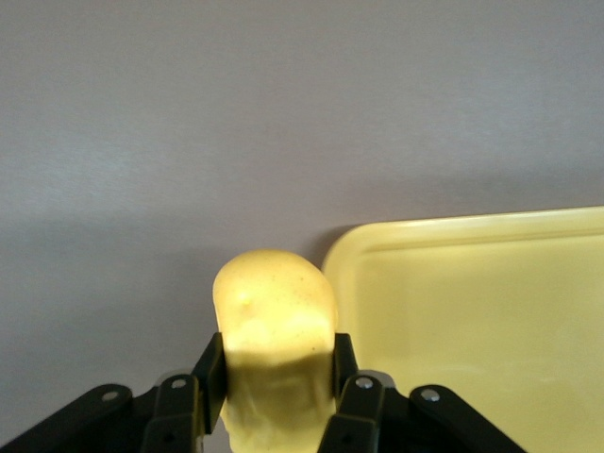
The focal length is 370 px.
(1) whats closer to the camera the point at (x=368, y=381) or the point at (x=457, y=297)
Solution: the point at (x=368, y=381)
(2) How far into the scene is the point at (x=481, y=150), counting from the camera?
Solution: roughly 24.9 centimeters
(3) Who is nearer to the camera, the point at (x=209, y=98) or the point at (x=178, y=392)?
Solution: the point at (x=178, y=392)
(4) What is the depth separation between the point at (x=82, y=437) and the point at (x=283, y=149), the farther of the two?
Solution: roughly 15.9 centimeters
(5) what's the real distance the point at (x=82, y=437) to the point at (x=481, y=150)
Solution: roughly 26.0 centimeters
